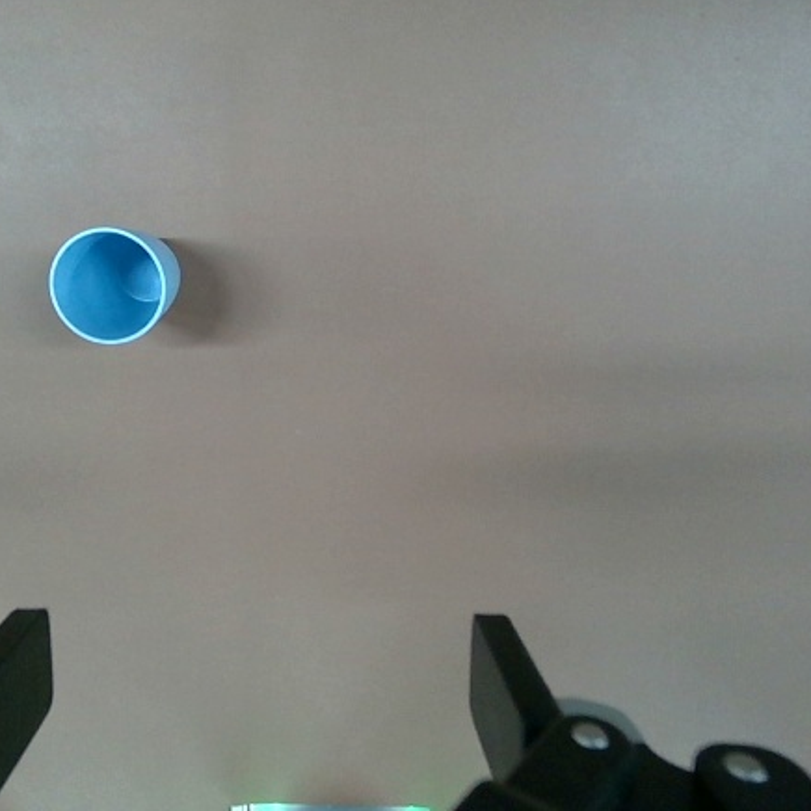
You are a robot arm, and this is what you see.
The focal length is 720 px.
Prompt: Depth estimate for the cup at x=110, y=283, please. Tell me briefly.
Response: Roughly 22.3 inches from the viewpoint.

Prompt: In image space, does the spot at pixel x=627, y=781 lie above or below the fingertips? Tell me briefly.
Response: In the photo, the spot at pixel x=627, y=781 is below the fingertips.

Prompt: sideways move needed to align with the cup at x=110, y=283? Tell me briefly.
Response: 5.8 inches left, roughly.

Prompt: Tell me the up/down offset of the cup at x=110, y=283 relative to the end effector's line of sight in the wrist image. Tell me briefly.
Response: 3.1 inches up in the tool frame.

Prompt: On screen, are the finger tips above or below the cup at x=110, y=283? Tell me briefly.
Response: In the picture, the finger tips are below the cup at x=110, y=283.

